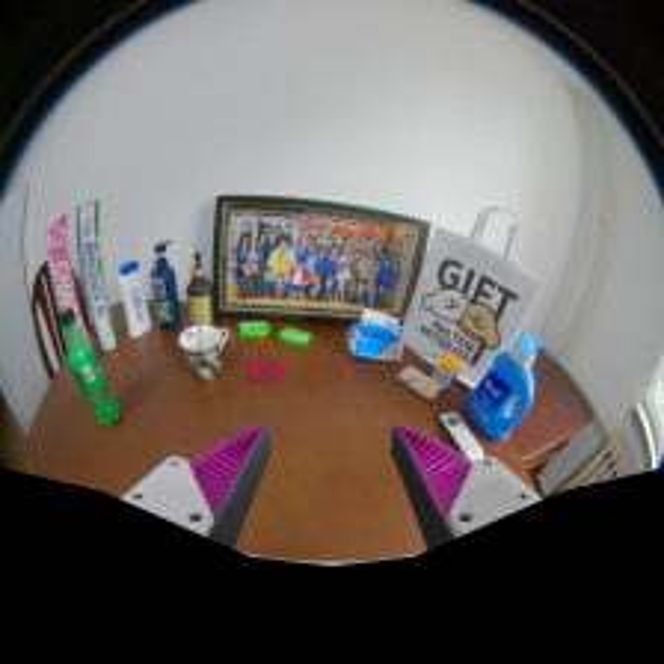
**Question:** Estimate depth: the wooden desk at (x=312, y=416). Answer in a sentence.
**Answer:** I'd say 490 millimeters.

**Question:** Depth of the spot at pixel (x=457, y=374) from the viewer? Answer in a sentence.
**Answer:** It's roughly 636 millimeters from the lens.

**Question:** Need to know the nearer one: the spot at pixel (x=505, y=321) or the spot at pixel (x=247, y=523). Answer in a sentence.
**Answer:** That would be the spot at pixel (x=247, y=523).

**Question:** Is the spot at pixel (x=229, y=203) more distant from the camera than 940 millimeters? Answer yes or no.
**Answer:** no

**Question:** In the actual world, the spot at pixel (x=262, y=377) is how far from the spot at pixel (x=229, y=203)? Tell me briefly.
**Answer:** approx 457 millimeters

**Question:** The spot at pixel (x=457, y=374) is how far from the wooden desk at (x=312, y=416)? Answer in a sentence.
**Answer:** It comes to 408 millimeters.

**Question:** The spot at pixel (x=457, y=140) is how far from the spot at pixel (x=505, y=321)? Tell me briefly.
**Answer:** Straight line: 612 millimeters.

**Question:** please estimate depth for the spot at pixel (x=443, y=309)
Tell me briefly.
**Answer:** Depth: 635 millimeters.

